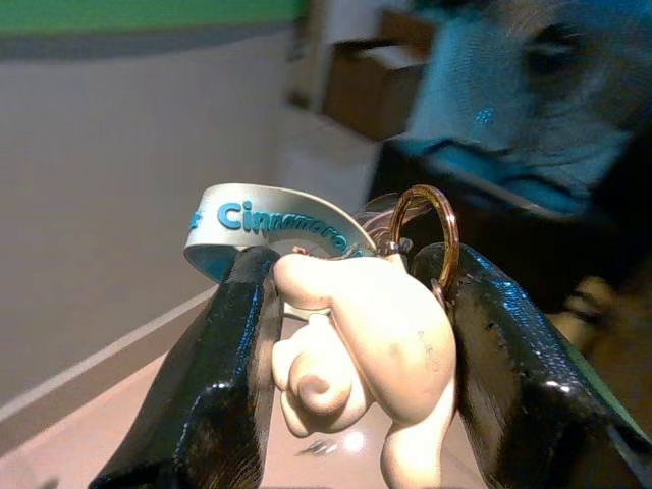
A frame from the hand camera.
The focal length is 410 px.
how much further is pixel (87, 383) than pixel (492, 273) from the cam
[A] 41.8 cm
[B] 68.9 cm
B
I'm wondering how far pixel (492, 273) is from the keys near (357, 337). In cm, please.
2.6 cm
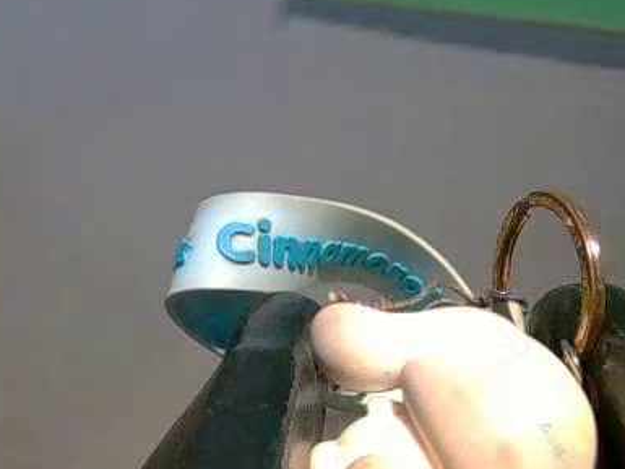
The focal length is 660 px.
how much further is the white-and-blue strap near (296, 247) than pixel (471, 460) from the cam
[A] 4.7 cm
[B] 20.4 cm
[C] 9.8 cm
[D] 2.3 cm
A
I'm wondering how far the keychain near (442, 432) is from the white-and-blue strap near (296, 247).
[A] 2.7 cm
[B] 5.1 cm
B
